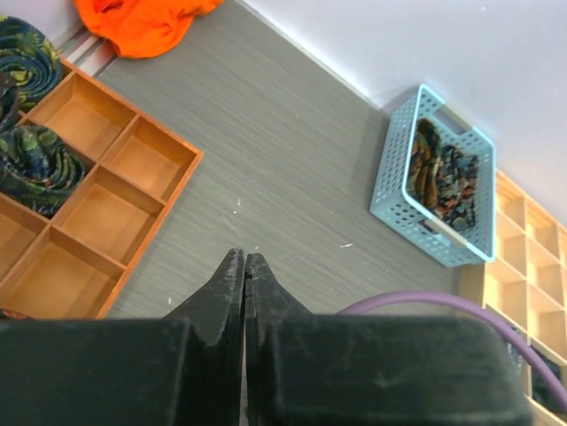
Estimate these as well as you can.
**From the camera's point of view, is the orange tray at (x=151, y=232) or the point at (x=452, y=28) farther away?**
the point at (x=452, y=28)

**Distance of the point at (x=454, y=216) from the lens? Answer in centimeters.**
approximately 72.5 centimeters

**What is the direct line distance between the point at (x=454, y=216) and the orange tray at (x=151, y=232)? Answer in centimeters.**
approximately 55.9 centimeters

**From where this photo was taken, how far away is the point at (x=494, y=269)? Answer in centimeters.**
approximately 75.1 centimeters

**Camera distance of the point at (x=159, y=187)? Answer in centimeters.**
approximately 46.4 centimeters

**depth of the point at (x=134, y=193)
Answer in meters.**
approximately 0.416 meters

